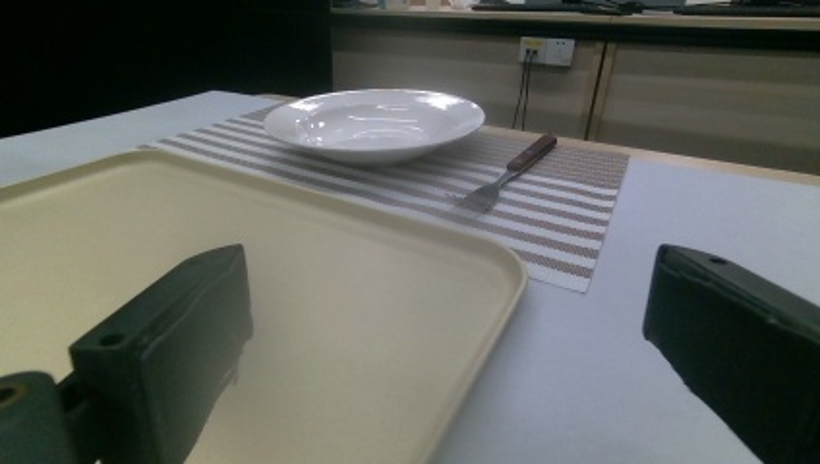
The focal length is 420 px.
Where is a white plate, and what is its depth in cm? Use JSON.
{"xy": [360, 126], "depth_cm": 46.7}
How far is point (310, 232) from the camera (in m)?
0.275
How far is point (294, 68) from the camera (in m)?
1.265
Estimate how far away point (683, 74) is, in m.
1.256
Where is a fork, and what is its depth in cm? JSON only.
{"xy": [480, 202], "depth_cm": 31.7}
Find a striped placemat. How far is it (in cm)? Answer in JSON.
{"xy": [548, 219], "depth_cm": 29.7}
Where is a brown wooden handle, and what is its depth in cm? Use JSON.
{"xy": [542, 147], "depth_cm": 40.0}
